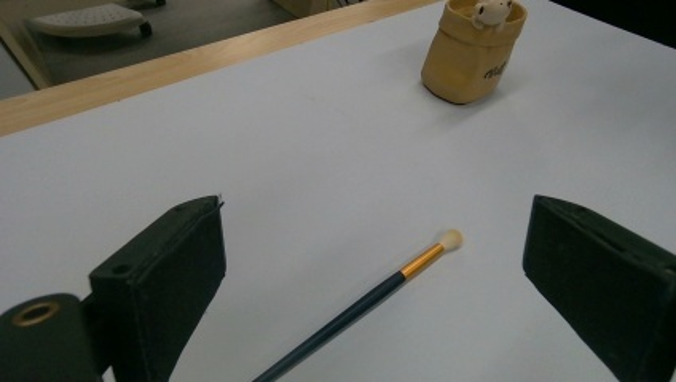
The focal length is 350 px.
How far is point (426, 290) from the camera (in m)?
0.212
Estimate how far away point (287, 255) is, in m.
0.224
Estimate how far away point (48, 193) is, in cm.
24.8
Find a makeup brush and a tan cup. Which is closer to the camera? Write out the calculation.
Makeup brush: pixel (448, 242), depth ≈ 23.1 cm
Tan cup: pixel (471, 51), depth ≈ 30.1 cm
Compare the depths: 23.1 < 30.1
Closer: makeup brush
